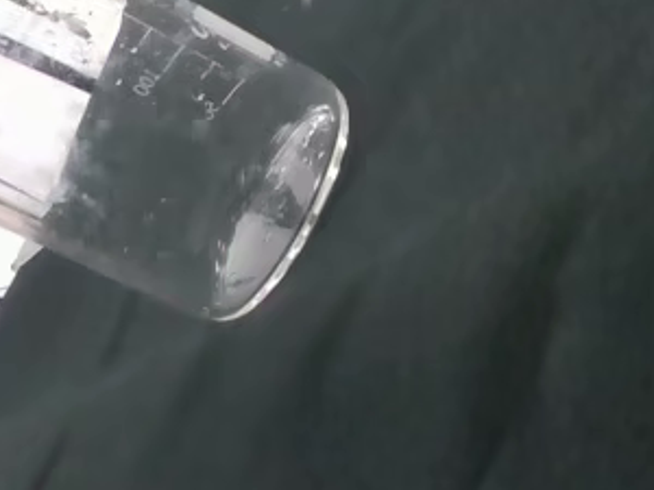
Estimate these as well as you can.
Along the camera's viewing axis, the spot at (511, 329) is 0.19 m out.
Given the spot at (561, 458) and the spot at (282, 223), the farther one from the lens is the spot at (282, 223).
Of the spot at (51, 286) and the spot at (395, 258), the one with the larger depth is the spot at (51, 286).
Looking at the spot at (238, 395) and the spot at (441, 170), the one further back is the spot at (238, 395).
